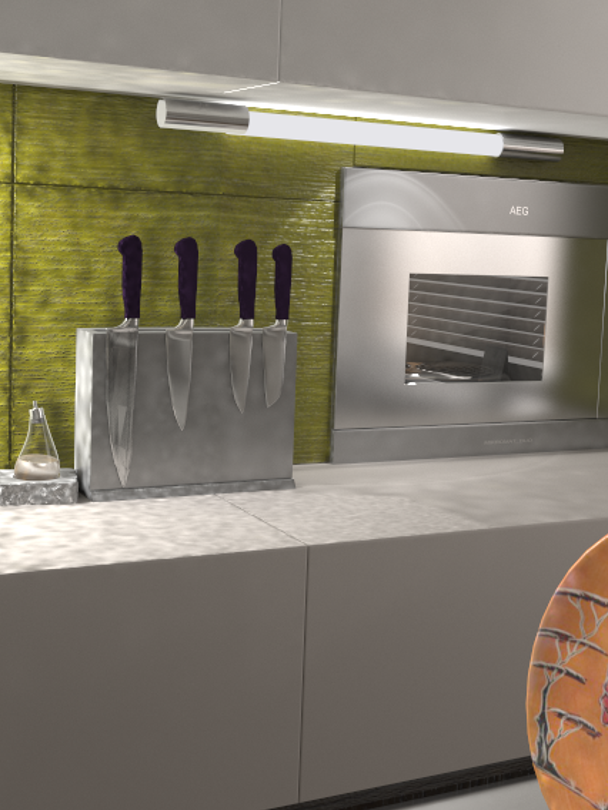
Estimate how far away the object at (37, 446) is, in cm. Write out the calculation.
Edges: (37, 404), (37, 480)
Actual span ≈ 10.0 cm
Span in pixels = 480 − 404 = 76 px
Focal length ≈ 1270 px
Distance from the camera = focal length × actual span ÷ span in pixels = 1270 × 10.0 ÷ 76 = 167.1 cm
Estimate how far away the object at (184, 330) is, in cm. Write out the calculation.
Edges: (191, 237), (179, 427)
Actual span ≈ 25.7 cm
Span in pixels = √((191 − 179)² + (427 − 237)²) = 190 px
Distance from the camera = focal length × actual span ÷ span in pixels = 1270 × 25.7 ÷ 190 = 171.8 cm
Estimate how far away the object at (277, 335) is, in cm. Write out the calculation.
Edges: (282, 244), (270, 406)
Actual span ≈ 22.8 cm
Span in pixels = √((282 − 270)² + (406 − 244)²) = 162 px
Distance from the camera = focal length × actual span ÷ span in pixels = 1270 × 22.8 ÷ 162 = 178.7 cm
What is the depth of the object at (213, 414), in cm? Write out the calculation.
Edges: (75, 413), (295, 413)
Actual span ≈ 30.7 cm
Span in pixels = 295 − 75 = 220 px
Distance from the camera = focal length × actual span ÷ span in pixels = 1270 × 30.7 ÷ 220 = 177.2 cm
